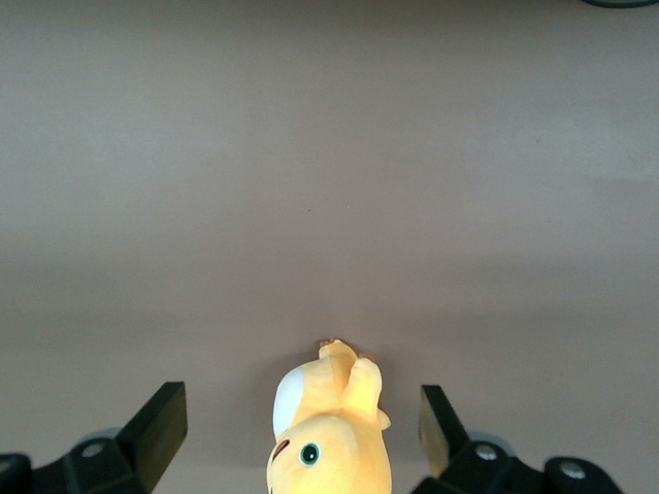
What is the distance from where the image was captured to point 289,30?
19.83 inches

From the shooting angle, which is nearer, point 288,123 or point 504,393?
point 288,123

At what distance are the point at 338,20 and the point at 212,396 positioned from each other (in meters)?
0.52

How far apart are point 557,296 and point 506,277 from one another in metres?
0.07

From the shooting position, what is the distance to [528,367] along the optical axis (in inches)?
21.66

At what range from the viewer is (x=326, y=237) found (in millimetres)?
533

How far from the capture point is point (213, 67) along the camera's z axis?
511mm

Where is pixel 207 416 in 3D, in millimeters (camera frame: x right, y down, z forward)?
(-166, 232, 568)

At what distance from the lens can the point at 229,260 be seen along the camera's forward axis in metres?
0.54

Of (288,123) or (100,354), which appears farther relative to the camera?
(100,354)

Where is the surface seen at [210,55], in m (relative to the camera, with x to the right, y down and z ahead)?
(-0.147, -0.238, 0.509)

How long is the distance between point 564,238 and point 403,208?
212 mm

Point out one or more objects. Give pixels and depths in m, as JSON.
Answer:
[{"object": "plush toy", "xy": [330, 432], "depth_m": 0.401}, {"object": "tabletop", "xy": [330, 153], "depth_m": 0.519}]

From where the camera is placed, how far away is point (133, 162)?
531 mm

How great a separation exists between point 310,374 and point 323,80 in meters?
0.36

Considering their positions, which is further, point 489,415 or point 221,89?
point 489,415

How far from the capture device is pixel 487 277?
534 mm

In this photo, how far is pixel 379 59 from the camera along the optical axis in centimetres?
50.5
